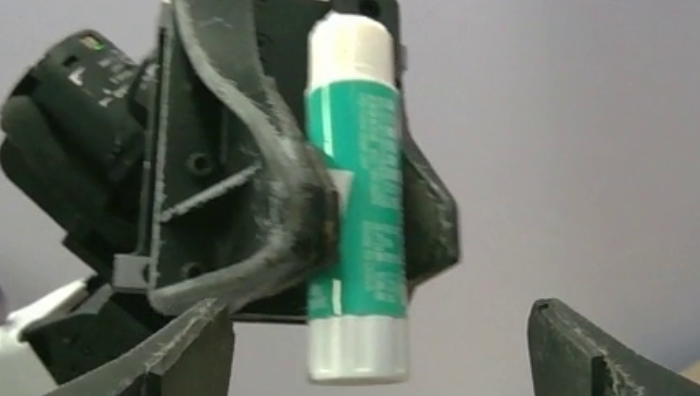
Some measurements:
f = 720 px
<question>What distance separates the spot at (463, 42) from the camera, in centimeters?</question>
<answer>Somewhere near 66.7 cm.</answer>
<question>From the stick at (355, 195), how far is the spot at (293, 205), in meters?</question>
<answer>Roughly 0.017 m in a straight line.</answer>
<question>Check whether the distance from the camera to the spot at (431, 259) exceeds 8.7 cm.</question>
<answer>yes</answer>
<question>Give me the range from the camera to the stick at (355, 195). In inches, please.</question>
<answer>5.5 in.</answer>
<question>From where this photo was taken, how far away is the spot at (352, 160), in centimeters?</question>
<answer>Estimated at 14.2 cm.</answer>
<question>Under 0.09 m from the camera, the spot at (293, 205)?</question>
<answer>no</answer>
